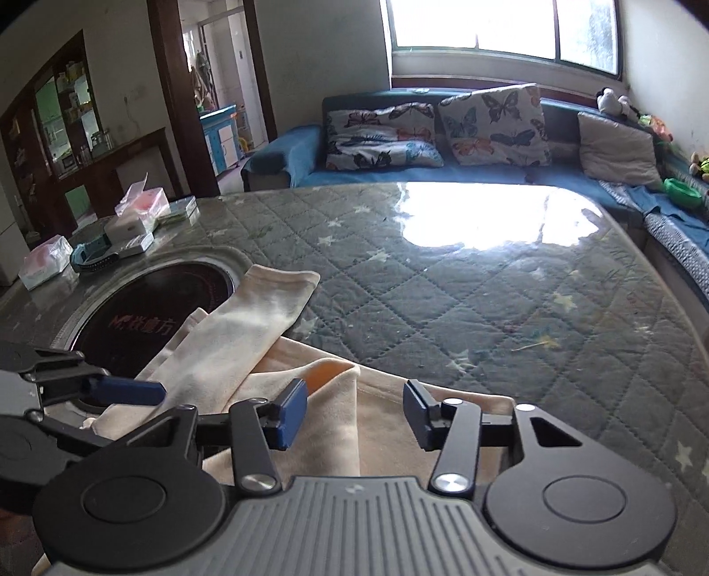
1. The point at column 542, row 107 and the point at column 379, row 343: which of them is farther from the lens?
point at column 542, row 107
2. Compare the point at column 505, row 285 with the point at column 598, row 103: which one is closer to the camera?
point at column 505, row 285
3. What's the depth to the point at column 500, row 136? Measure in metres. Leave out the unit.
1.51
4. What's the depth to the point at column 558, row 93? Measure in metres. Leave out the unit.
1.68
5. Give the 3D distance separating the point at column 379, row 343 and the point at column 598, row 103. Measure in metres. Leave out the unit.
2.44
